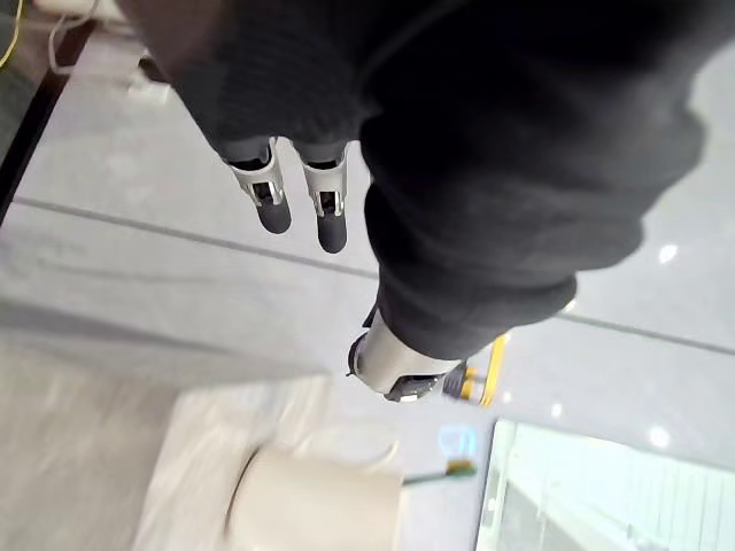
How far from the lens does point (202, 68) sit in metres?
0.073

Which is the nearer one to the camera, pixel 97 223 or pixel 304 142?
pixel 304 142

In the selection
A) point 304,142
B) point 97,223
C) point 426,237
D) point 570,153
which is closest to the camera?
point 570,153

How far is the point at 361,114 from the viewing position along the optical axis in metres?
0.071

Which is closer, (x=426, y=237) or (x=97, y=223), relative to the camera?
(x=426, y=237)

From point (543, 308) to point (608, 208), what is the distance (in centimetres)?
3.3

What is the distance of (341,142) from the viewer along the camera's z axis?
4.28 inches

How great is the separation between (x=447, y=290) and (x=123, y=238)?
0.941 m

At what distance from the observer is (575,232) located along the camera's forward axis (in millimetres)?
64

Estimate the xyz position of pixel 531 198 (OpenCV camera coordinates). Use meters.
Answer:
(0.026, -0.015, 0.058)

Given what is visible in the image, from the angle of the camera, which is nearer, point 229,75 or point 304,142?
point 229,75

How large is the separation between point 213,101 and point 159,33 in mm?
17

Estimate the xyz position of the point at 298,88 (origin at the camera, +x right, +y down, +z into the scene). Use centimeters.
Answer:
(-1.6, -4.2, 7.2)

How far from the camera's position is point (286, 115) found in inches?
3.28

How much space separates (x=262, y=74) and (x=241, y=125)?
0.97 inches

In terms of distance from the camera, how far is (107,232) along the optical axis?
2.615 ft

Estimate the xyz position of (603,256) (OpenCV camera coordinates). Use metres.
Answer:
(0.048, -0.007, 0.074)

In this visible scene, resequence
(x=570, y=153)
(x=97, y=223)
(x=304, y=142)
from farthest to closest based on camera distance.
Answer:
(x=97, y=223) → (x=304, y=142) → (x=570, y=153)

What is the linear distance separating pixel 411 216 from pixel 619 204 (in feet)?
0.120

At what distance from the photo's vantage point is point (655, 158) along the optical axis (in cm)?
5.4

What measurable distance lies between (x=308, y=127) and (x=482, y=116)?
52 millimetres

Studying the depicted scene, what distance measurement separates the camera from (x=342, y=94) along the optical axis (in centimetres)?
6.8

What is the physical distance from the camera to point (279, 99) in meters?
0.077
